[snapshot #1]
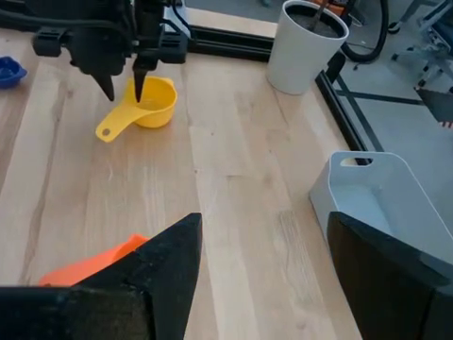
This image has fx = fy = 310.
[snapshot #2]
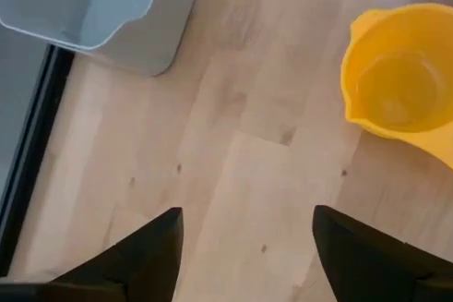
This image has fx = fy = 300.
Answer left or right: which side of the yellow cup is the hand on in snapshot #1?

Right

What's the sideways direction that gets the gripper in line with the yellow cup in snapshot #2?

Right

